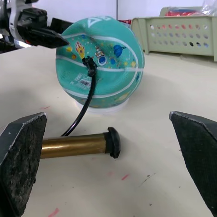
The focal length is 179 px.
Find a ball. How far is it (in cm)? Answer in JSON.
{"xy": [100, 66], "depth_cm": 30.1}
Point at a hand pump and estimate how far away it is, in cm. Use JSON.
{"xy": [73, 145], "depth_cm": 25.3}
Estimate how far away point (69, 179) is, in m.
0.242
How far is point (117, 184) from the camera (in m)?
0.230
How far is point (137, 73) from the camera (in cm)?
29.7
